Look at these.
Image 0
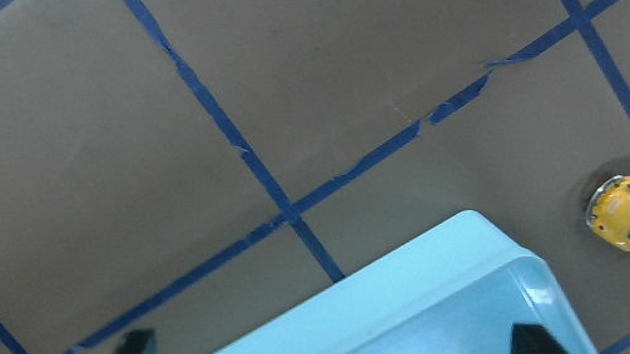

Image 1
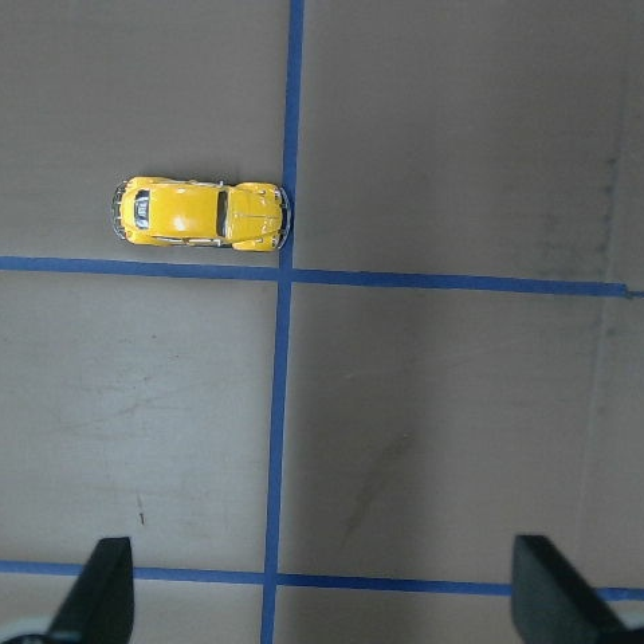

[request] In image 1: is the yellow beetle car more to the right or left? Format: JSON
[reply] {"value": "left"}
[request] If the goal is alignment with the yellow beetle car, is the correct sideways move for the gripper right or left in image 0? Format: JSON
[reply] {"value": "right"}
